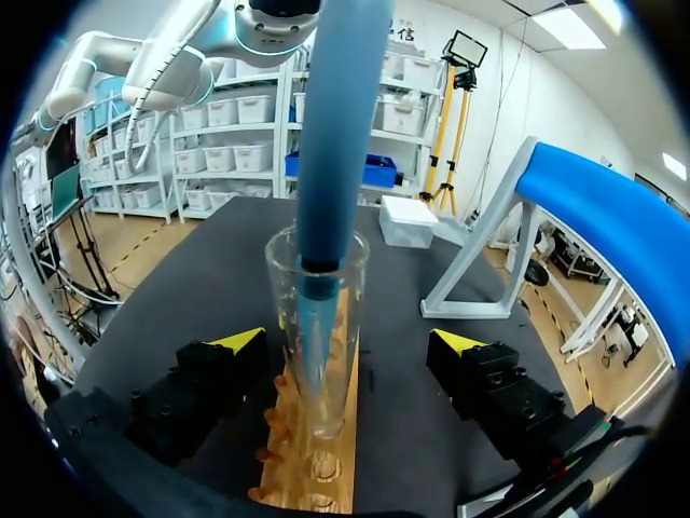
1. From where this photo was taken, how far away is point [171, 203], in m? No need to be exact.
1.97
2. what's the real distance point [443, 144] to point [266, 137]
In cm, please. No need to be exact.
174
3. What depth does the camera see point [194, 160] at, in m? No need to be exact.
1.61
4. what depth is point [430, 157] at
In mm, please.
1497
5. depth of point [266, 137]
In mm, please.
1929
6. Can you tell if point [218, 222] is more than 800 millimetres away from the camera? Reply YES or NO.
NO
